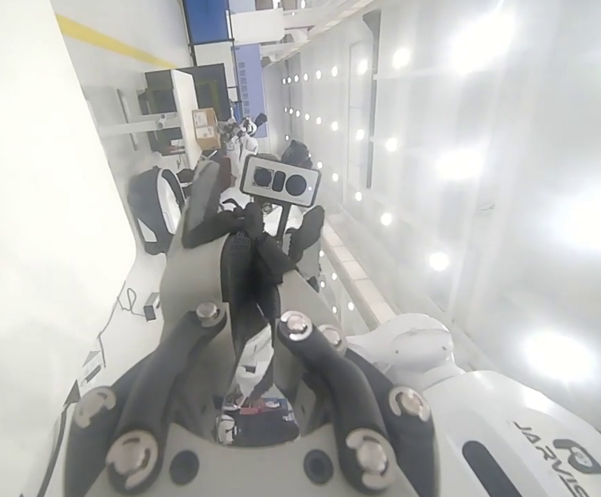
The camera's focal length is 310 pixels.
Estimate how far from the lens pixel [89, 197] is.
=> 1.7 feet
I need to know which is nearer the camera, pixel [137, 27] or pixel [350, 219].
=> pixel [137, 27]
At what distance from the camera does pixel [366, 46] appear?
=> 20.0 feet
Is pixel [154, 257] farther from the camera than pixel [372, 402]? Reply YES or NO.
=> YES
